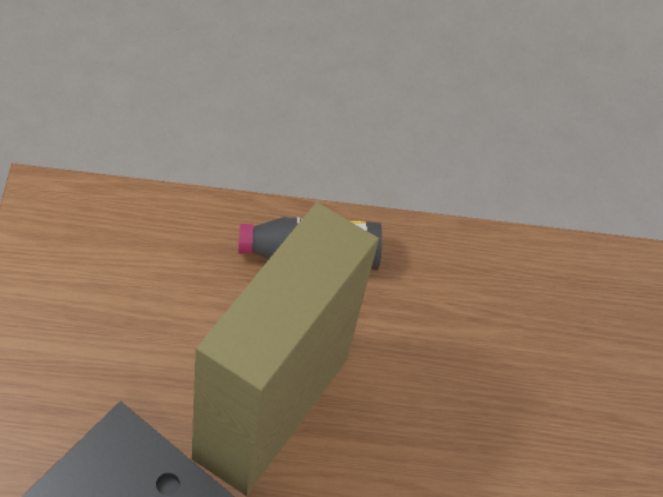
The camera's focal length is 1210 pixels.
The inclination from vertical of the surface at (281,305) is 90 deg.
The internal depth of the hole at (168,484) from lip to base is 1 centimetre.
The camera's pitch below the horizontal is 56 deg.
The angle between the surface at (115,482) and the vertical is 90 deg.
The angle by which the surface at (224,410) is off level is 90 deg.
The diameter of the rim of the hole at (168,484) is 2 centimetres.
